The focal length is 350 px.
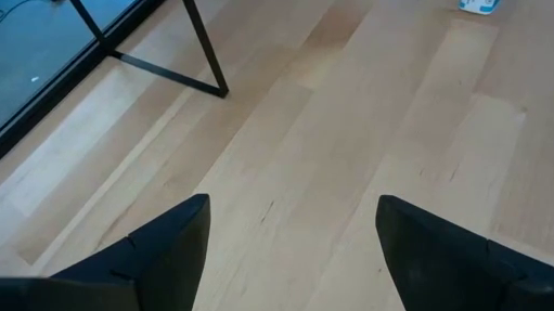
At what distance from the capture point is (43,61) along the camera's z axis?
73.12 inches

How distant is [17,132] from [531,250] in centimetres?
52.5

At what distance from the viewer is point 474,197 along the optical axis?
0.954 feet

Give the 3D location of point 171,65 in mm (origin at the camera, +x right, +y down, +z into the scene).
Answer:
(-133, -113, 435)

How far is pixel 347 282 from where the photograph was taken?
27.0cm

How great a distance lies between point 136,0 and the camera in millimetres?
496

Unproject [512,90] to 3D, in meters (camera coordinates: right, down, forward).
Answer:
(0.223, -0.062, 0.341)

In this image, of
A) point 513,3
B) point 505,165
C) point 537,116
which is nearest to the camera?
point 505,165

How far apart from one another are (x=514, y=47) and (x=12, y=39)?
2.599 m

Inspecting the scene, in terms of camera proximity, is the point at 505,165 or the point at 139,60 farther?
the point at 139,60

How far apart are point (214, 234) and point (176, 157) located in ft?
0.319

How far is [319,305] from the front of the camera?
0.866ft

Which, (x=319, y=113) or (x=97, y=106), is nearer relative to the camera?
(x=319, y=113)

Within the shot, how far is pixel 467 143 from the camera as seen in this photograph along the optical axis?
31.7 cm

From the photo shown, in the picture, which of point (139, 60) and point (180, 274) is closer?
point (180, 274)

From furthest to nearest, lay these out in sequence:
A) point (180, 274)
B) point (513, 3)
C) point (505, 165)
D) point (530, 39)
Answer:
1. point (513, 3)
2. point (530, 39)
3. point (505, 165)
4. point (180, 274)

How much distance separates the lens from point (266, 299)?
0.889 ft

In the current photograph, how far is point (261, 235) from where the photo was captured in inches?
11.77

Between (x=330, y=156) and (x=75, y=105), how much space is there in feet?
1.049

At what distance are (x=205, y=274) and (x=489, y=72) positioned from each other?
0.333 meters

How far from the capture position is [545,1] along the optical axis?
0.395 metres

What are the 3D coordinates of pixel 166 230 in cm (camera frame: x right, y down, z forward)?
(-2.6, 1.7, 8.0)

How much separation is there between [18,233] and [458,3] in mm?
539
